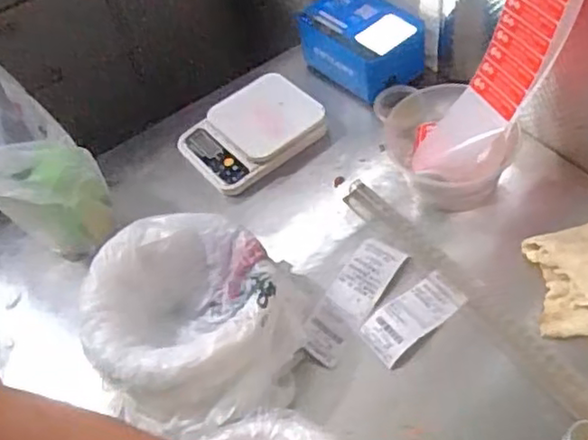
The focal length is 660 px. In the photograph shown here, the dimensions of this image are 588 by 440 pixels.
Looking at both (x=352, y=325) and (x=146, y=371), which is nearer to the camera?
(x=146, y=371)

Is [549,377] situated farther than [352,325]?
No

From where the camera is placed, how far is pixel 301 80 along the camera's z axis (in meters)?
1.015

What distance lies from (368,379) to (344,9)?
1.776 feet

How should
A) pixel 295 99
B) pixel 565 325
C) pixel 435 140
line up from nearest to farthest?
pixel 565 325 → pixel 435 140 → pixel 295 99

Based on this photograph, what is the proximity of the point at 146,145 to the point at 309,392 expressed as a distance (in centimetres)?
42.8

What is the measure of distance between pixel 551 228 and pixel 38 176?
589 mm

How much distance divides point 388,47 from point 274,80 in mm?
173

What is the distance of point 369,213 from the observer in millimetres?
832

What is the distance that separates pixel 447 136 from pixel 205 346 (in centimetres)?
38.8

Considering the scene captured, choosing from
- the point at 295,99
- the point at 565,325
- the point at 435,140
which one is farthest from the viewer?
the point at 295,99

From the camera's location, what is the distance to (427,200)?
824 millimetres

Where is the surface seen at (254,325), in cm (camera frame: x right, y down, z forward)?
(-3.6, 10.2, 65.8)

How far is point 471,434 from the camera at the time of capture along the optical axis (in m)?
0.669

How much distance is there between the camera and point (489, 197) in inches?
32.16

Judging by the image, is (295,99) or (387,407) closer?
(387,407)

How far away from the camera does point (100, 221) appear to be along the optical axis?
82.3 cm

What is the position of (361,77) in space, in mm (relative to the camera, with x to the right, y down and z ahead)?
(101, -210, 952)

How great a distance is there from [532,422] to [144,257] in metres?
0.434

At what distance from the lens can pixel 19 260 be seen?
87.2 cm

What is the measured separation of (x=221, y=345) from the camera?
2.087 ft

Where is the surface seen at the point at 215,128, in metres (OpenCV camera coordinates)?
(-0.105, -0.126, 0.909)

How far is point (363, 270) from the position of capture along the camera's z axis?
0.774m
